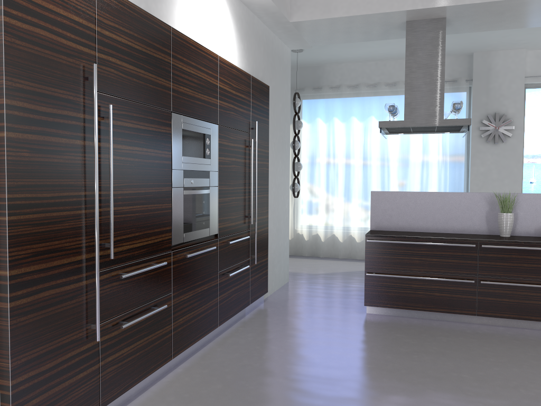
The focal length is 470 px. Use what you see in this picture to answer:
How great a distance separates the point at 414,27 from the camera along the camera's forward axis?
520cm

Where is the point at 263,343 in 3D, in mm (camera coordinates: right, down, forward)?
(-62, 1221, 4079)

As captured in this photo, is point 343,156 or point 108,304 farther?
point 343,156

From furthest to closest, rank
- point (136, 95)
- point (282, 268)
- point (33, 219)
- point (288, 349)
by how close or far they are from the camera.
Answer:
point (282, 268), point (288, 349), point (136, 95), point (33, 219)

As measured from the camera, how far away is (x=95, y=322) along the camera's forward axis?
101 inches

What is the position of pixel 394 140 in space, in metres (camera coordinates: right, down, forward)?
(2.14, -1.08, 8.09)

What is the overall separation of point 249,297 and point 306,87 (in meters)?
4.82

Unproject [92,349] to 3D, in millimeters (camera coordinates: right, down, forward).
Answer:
(-985, 812, 2596)

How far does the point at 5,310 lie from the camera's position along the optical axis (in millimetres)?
2072

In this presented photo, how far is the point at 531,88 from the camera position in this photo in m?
7.59

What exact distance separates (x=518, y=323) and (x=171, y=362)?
10.9 ft

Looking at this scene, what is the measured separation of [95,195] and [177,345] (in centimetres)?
150

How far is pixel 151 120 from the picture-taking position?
310 centimetres

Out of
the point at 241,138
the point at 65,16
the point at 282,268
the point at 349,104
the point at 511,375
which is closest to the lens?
the point at 65,16

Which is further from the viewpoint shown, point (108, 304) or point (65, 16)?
point (108, 304)

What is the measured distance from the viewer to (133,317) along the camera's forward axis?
9.69 feet

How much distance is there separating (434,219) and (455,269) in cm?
69

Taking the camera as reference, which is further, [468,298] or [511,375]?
[468,298]

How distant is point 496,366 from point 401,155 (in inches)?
194

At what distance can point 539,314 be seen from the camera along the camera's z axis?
14.6 feet

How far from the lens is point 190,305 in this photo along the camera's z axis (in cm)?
368

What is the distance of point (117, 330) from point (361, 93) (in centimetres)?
653

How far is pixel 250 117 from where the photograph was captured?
4830 mm
